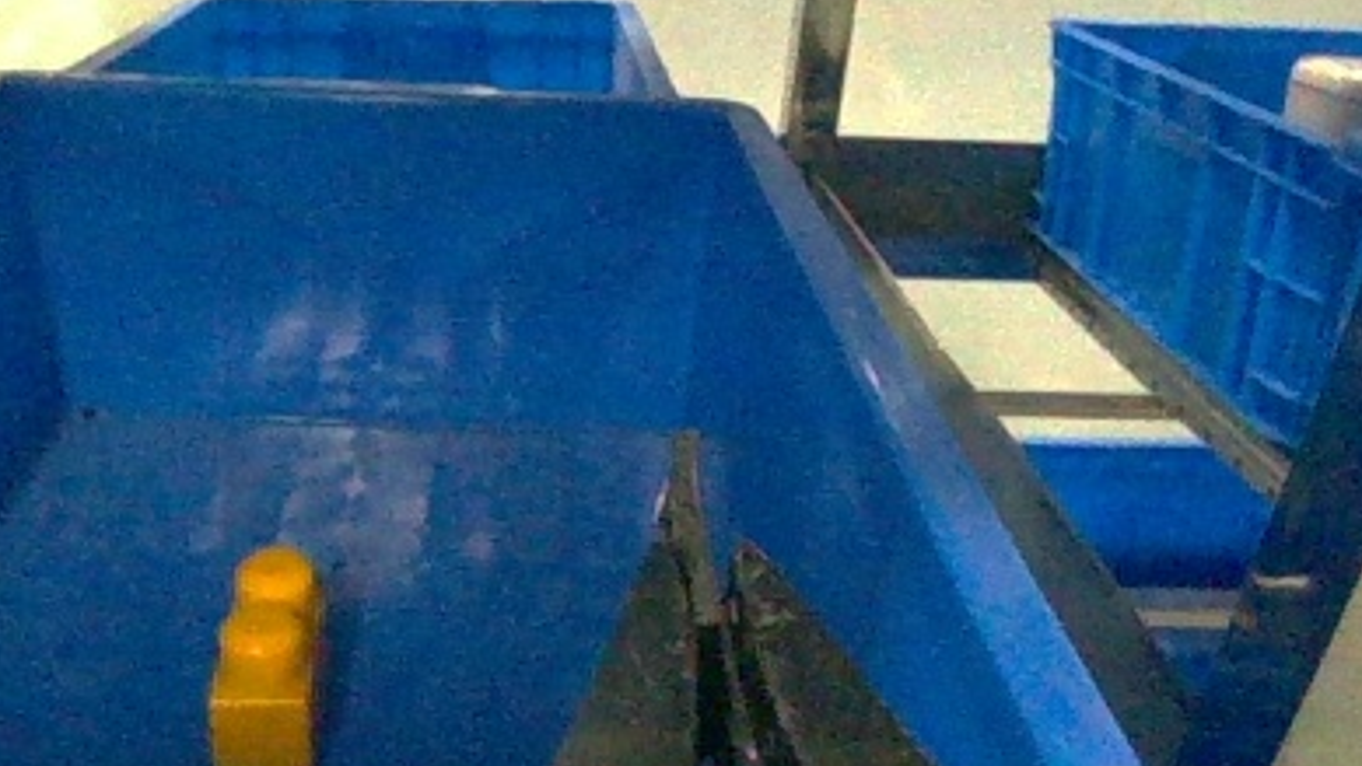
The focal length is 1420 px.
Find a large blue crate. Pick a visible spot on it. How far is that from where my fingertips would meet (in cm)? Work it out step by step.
Where the fingertips would meet: at (699, 601), depth ≈ 10.0 cm
Large blue crate: at (239, 40), depth ≈ 108.7 cm
Ahead = object depth - fingertip depth = 108.7 - 10.0 = 98.7 cm
Right of the fingertips ≈ -26.8 cm
Down from the fingertips ≈ -21.0 cm
Total distance = sqrt(ahead^2 + right^2 + down^2) = sqrt(98.7^2 + (-26.8)^2 + (-21.0)^2) = 104.4 cm
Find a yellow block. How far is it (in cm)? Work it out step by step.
Pixel: (278, 627)
Edges: (220, 667), (318, 674)
Size in pixels = sqrt((318 - 220)^2 + (674 - 667)^2) = 98 px
True size ≈ 3.1 cm
Depth = focal length * true size / size in pixels = 1420 * 3.1 / 98 = 44.9 cm
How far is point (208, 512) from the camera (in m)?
0.623
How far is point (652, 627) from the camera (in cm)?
8.6
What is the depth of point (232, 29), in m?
1.085
